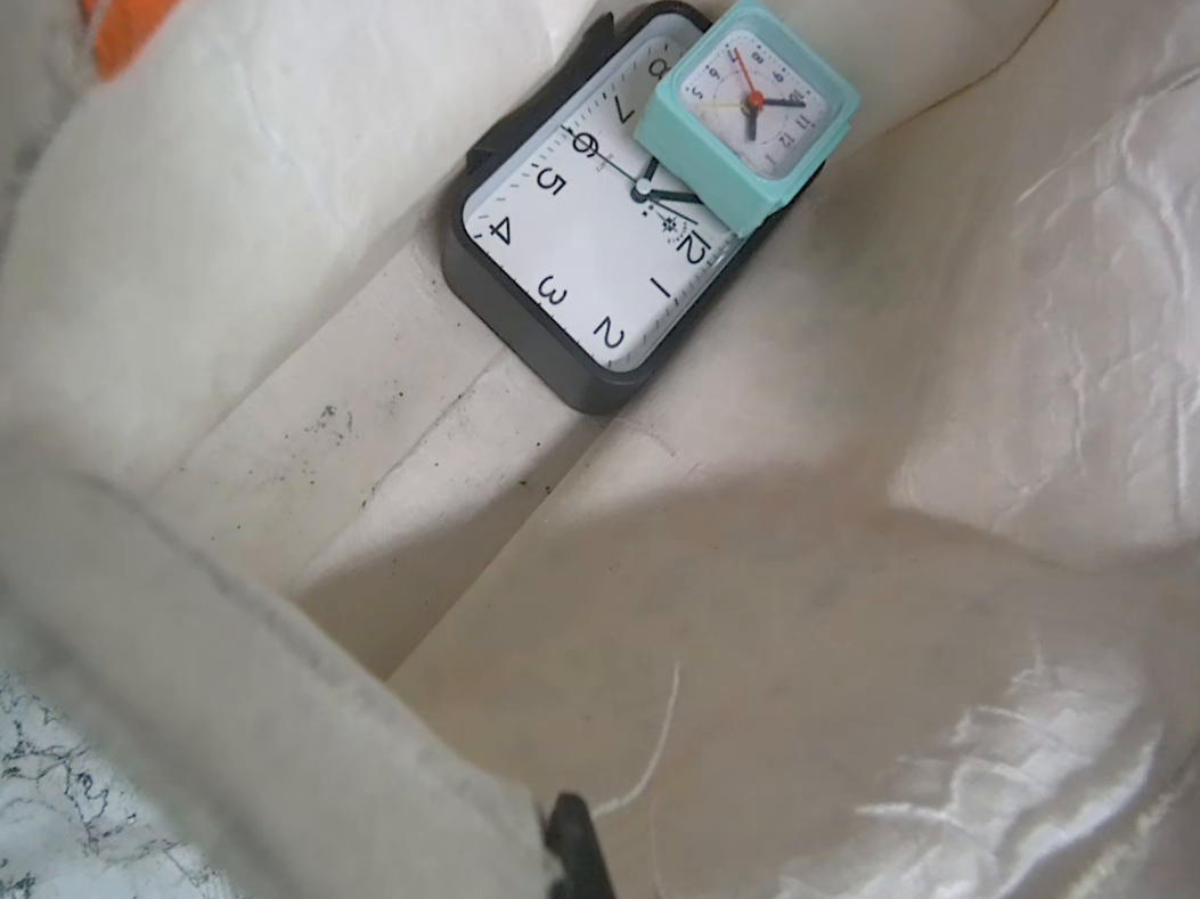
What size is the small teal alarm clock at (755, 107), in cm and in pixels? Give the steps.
Physical span ≈ 6.4 cm
Edges: (685, 183), (810, 49)
Span in pixels = √((810 - 685)² + (183 - 49)²) = 183 px
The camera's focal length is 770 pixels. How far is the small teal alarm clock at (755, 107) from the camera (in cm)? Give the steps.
Distance from the camera = focal length × physical span / span in pixels = 770 × 6.4 / 183 = 26.9 cm
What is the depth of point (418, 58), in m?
0.201
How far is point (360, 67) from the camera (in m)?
0.177
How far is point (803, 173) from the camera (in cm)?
27.4
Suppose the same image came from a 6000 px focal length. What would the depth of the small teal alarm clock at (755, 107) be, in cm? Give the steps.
Distance from the camera = focal length × physical span / span in pixels = 6000 × 6.4 / 183 = 209.8 cm
